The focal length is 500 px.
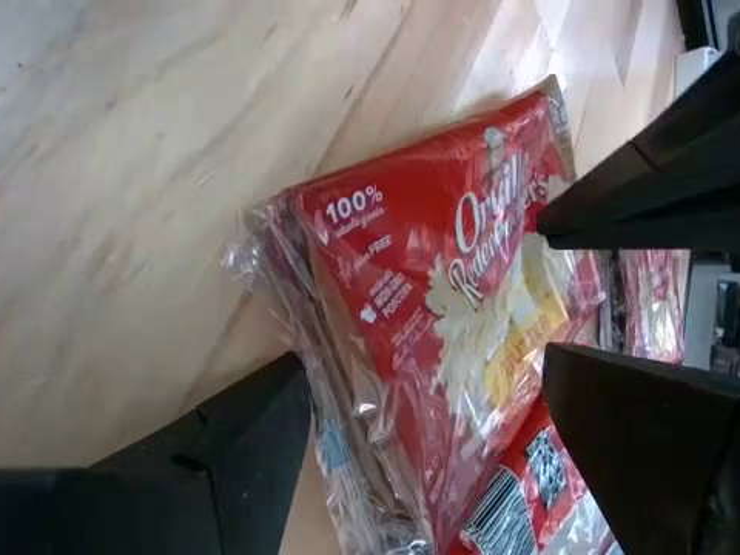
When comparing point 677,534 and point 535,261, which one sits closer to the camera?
point 677,534

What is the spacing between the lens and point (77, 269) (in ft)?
0.229

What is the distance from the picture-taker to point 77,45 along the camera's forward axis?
0.068 metres

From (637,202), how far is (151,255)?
11.5cm

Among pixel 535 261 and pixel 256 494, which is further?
pixel 535 261

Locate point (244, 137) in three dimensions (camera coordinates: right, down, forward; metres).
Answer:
(-0.022, -0.024, 0.088)

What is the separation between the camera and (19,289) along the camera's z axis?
0.065 m

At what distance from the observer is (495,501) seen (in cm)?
13.4

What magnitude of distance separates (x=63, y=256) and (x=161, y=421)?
3.0 cm

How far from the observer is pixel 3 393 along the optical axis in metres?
0.064

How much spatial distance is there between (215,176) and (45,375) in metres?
0.039

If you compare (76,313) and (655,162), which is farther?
(655,162)

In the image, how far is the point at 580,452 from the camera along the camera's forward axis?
89 mm

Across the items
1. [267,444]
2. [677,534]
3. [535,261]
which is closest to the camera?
[677,534]

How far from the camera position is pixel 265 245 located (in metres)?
0.091

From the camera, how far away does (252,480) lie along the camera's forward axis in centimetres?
7.8

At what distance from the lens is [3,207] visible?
0.063 metres

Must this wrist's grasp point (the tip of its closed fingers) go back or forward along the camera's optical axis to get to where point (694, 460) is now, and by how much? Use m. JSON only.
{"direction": "back", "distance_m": 0.052}

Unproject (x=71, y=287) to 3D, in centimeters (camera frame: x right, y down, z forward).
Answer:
(-4.1, 0.1, 6.9)

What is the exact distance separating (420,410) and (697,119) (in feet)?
0.335

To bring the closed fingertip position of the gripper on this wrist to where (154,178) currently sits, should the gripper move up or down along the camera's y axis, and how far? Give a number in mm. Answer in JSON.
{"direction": "up", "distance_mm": 35}

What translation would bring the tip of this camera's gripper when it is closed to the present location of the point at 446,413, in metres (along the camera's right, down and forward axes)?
(0.006, 0.012, 0.009)

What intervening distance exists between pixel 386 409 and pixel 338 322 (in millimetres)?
22

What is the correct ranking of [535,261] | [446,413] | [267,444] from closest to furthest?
[267,444] → [446,413] → [535,261]

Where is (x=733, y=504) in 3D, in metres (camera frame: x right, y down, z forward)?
(0.039, 0.024, 0.052)

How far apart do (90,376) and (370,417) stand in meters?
0.052

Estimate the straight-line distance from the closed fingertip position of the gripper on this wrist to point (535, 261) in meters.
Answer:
0.066
